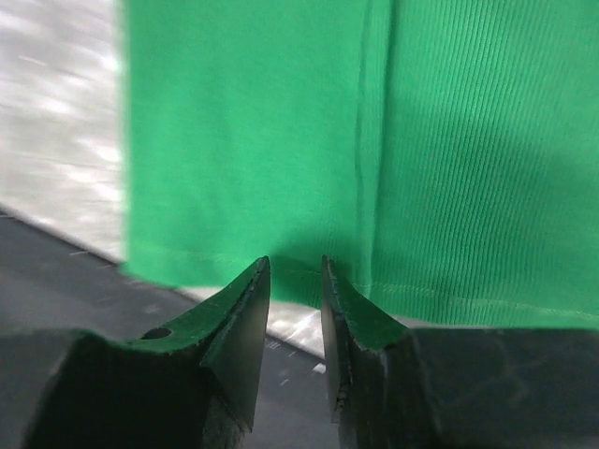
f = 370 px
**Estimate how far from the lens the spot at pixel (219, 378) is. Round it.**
It's roughly 7 centimeters from the lens.

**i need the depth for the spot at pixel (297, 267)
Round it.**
I'd estimate 16 centimeters.

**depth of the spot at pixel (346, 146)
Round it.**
It's 14 centimeters away.

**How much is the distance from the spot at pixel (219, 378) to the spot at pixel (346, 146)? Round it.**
It's about 10 centimeters.

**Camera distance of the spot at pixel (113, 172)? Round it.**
Roughly 17 centimeters.

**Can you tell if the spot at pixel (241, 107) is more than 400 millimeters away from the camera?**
No.

